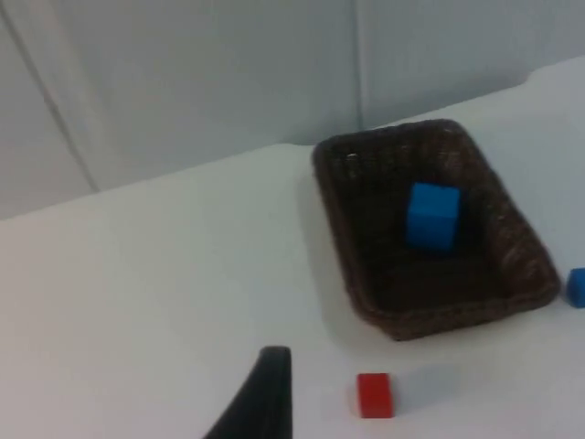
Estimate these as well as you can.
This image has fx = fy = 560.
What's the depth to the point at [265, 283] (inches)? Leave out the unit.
25
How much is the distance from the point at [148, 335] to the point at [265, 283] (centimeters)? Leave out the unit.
14
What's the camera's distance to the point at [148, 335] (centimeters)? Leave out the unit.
60
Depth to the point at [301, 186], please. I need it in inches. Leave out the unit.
29
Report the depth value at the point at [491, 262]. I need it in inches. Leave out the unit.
24
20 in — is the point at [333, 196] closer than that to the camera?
no
